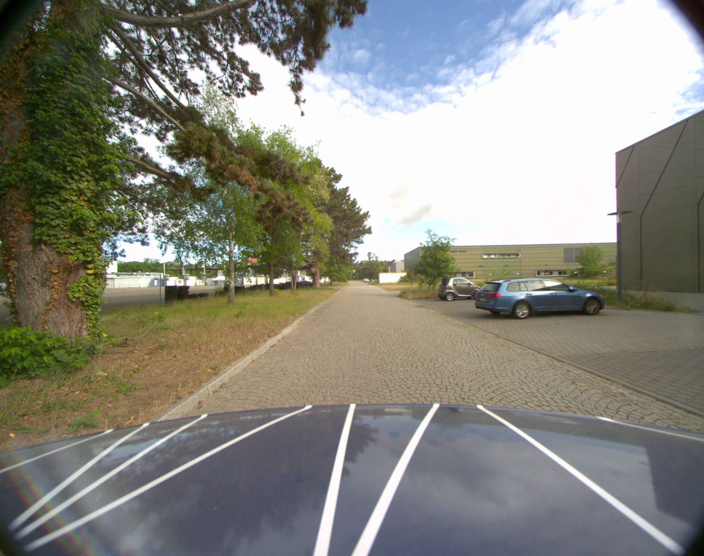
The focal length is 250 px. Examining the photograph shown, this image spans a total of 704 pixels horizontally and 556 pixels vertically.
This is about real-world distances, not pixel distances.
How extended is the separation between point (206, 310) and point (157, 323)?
4.34 m

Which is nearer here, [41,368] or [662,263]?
[41,368]

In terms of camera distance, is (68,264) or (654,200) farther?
(654,200)

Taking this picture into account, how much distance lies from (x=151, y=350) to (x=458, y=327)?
8564 millimetres

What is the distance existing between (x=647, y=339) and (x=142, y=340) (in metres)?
12.1

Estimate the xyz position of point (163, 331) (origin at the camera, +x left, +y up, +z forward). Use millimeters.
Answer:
(4795, -1273, 6228)

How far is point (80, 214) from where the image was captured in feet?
12.0

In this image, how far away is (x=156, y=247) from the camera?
36.8ft

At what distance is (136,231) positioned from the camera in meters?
4.29

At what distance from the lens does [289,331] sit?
7881mm

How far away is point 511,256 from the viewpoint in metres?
71.0

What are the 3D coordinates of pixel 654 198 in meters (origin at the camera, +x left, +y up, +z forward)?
(-19.04, 5.20, 15.61)

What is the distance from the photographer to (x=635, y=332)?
22.8ft

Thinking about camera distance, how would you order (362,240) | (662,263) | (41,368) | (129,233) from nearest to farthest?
(41,368)
(129,233)
(662,263)
(362,240)

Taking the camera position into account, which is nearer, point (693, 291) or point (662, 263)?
point (693, 291)

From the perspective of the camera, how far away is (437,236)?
19.5 metres

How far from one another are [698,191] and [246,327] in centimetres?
2379

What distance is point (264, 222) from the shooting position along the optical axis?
8027 millimetres

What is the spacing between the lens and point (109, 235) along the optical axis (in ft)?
13.3

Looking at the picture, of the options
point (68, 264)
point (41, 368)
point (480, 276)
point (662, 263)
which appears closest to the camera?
point (41, 368)

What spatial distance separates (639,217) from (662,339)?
1625cm

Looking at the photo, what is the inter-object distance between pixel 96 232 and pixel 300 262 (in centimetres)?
1496

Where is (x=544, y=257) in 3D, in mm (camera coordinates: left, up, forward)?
(-54915, 6774, 70868)
